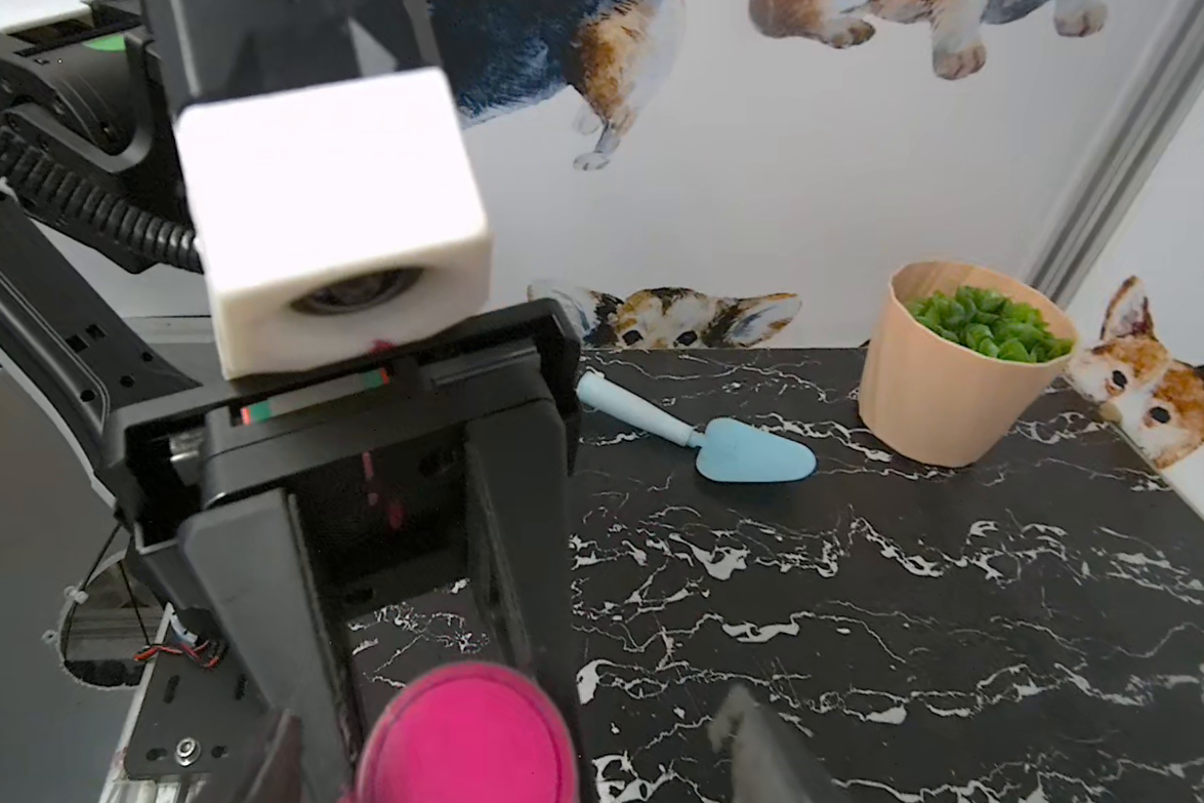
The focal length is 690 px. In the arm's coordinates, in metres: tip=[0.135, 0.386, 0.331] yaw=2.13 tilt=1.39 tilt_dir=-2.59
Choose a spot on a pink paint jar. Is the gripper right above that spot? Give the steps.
Pink paint jar: at (462, 802)
Where the gripper would land: (523, 751)
Error right in the image ≈ -0.008 m
Error up in the image ≈ -0.007 m
Image right, in the arm's axes = (cos(yaw), sin(yaw)) = (cos(2.13), sin(2.13)) = (-0.531, 0.848)
Image up, in the arm's axes = (-sin(yaw), cos(yaw)) = (-0.848, -0.531)
Move = error right * image right + error up * image up = -0.008 * (-0.531, 0.848) + (-0.007) * (-0.848, -0.531) = (0.010, -0.003) m
New position = tip + move = (0.135, 0.386) + (0.010, -0.003) = (0.145, 0.383) m
Length of the move = sqrt(0.010^2 + (-0.003)^2) = 0.010 m
Lined up (within 0.02 m)? 0.010 < 0.02, so yes
